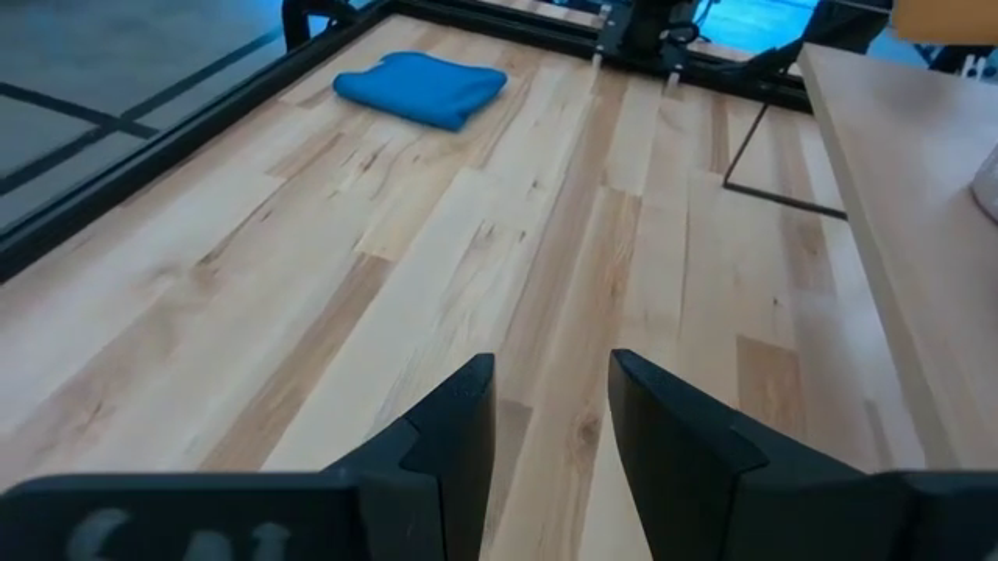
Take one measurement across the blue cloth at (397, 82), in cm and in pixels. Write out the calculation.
Physical size ≈ 15.7 cm
Opposite edges: (349, 72), (486, 103)
Size in pixels = √((486 - 349)² + (103 - 72)²) = 140 px
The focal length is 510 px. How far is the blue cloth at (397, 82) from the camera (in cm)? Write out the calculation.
Depth = focal length · physical size / size in pixels = 510 · 15.7 / 140 = 57.2 cm
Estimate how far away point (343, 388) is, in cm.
31.3
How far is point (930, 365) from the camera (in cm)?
18.6
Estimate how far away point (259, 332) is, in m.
0.333
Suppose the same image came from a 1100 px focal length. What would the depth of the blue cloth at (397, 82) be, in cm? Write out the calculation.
Depth = focal length · physical size / size in pixels = 1100 · 15.7 / 140 = 123.4 cm
